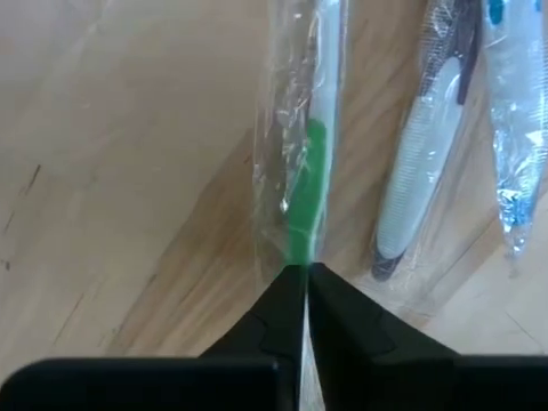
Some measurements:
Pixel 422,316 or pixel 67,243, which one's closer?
Pixel 67,243.
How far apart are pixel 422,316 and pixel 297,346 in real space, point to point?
Around 9.7 cm.
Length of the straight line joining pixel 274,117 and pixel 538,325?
Around 15.3 cm.
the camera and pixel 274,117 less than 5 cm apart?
No.
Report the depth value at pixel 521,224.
Around 11.9 cm.
